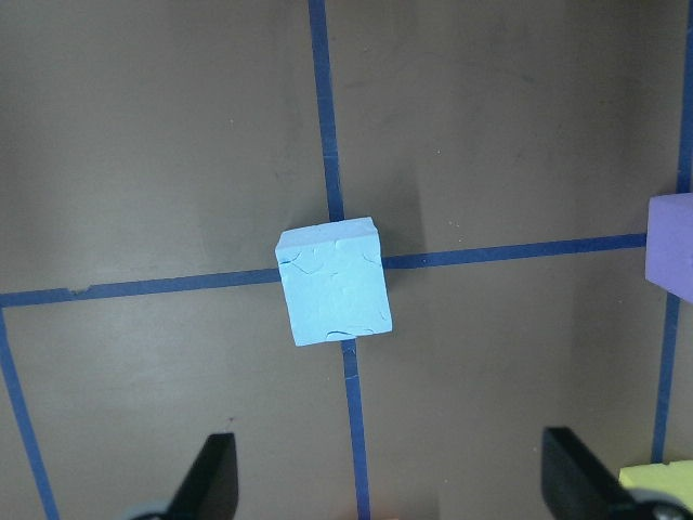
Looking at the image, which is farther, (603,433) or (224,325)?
(603,433)

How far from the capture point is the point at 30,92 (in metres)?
0.312

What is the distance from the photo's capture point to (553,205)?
0.344 meters

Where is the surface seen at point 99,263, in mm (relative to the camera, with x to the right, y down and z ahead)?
(-174, 5, 343)

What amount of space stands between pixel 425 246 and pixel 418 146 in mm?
68

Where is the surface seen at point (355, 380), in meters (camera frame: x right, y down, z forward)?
(0.002, 0.093, 0.373)

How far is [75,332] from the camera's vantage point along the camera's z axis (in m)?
0.355

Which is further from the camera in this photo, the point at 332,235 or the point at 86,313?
the point at 86,313

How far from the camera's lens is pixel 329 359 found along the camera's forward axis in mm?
368

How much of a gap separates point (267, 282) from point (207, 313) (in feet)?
0.162

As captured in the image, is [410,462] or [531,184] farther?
[410,462]

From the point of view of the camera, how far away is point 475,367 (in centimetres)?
37.4

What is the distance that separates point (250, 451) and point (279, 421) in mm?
34

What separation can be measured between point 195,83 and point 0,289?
0.649 feet

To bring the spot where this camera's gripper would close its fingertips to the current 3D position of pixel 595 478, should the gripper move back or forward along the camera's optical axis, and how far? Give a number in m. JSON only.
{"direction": "back", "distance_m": 0.043}

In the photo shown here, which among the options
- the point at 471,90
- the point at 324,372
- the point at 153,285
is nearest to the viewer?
the point at 471,90

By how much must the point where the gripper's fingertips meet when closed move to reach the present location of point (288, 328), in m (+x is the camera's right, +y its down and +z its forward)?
(-0.057, -0.008, 0.201)

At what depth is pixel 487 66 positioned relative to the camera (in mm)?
319

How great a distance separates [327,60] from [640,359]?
314mm

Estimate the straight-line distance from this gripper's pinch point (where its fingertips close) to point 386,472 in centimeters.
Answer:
26.1

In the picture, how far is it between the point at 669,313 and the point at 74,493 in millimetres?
474

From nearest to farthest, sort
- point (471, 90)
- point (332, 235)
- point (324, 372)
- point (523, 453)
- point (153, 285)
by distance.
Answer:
point (332, 235)
point (471, 90)
point (153, 285)
point (324, 372)
point (523, 453)

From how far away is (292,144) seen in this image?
327 mm

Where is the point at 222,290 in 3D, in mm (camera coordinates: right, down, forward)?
(-92, 24, 352)

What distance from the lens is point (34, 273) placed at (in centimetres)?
34.3

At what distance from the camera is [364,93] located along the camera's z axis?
0.321 metres

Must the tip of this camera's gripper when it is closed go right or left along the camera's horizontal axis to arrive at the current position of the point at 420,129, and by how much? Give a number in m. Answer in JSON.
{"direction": "right", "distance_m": 0.033}
